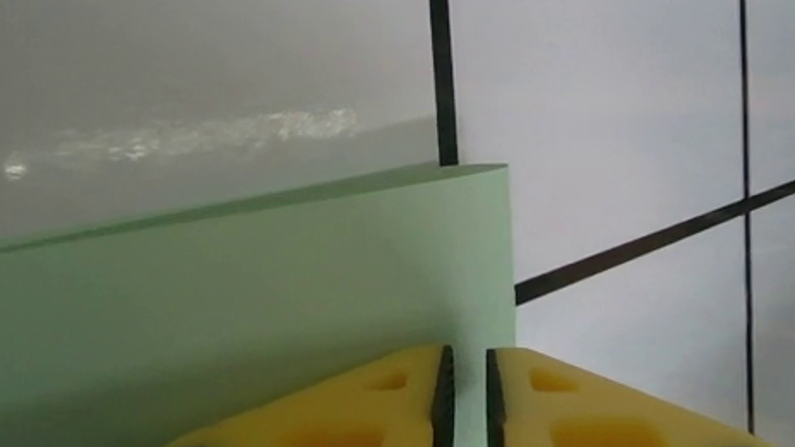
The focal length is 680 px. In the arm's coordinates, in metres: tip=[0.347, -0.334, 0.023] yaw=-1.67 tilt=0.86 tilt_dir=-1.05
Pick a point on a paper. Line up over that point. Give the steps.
Paper: pixel (175, 300)
Where the gripper would land: (442, 366)
Error right in the picture ≈ -0.037 m
Error up in the picture ≈ 0.015 m
Picture right, in the arm's axes = (cos(yaw), sin(yaw)) = (cos(-1.67), sin(-1.67)) = (-0.099, -0.995)
Picture up, in the arm's axes = (-sin(yaw), cos(yaw)) = (0.995, -0.099)
Move = error right · picture right + error up · picture up = -0.037 · (-0.099, -0.995) + 0.015 · (0.995, -0.099) = (0.019, 0.035) m
New position = tip + move = (0.347, -0.334) + (0.019, 0.035) = (0.366, -0.299) m
Distance to move = √(0.019² + 0.035²) = 0.040 m
Lined up before the move (within 0.02 m)? 0.040 ≥ 0.02, so no
